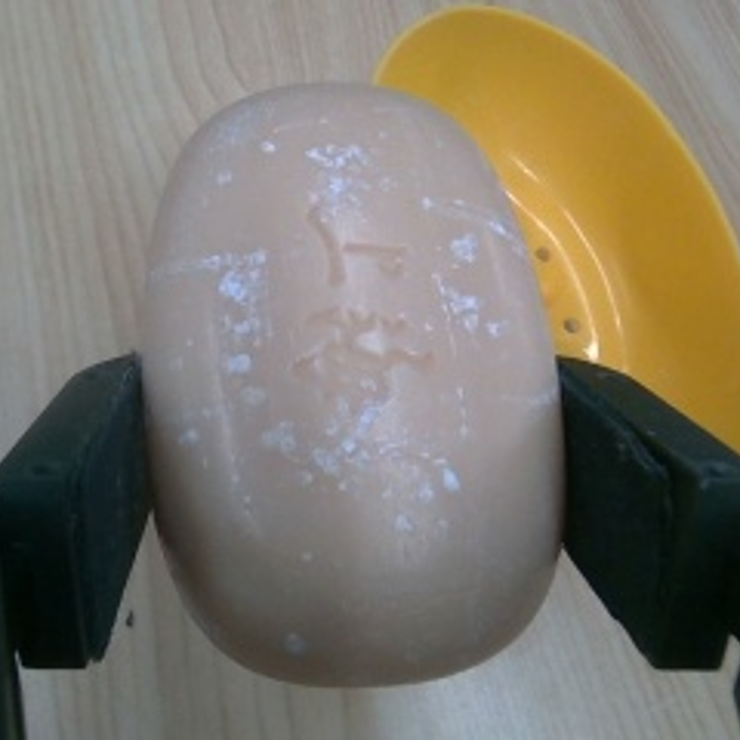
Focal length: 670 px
(1) Horizontal position check: is the pale pink oval soap bar right or left of the shallow yellow plastic dish near column 649, row 294 in the image?
Solution: left
(2) Quick check: is the pale pink oval soap bar less than 7 centimetres wide? (Y/N)
Solution: Y
(3) In this wrist-camera image, is the shallow yellow plastic dish near column 649, row 294 farther from the camera than the pale pink oval soap bar or closer to it?
Solution: farther
